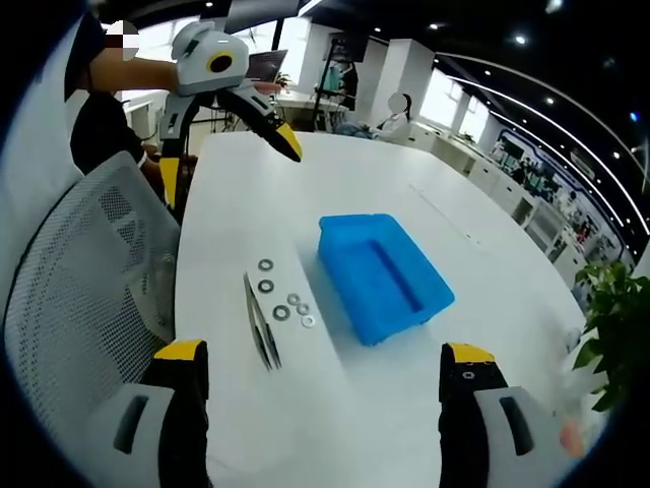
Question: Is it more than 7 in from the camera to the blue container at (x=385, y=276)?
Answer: yes

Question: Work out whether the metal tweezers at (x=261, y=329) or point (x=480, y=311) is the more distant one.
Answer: point (x=480, y=311)

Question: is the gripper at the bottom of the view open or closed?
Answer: wide open

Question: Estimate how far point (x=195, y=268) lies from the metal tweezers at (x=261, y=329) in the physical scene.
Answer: 4.7 in

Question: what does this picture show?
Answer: it's a wide-angle gripper view of a white table with a blue bin, tweezers and some metal washers in a busy indoor workspace.

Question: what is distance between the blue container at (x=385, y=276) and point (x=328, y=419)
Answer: 8.0 in

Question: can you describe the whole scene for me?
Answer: a white table holds a blue plastic bin, a pair of metal tweezers and a handful of small metal washers. black, grey and yellow gripper jaws show at the bottom edge, and another similar gripper is at the upper left. behind the table there's a bright office or lab space with people, a mesh chair and some plants.

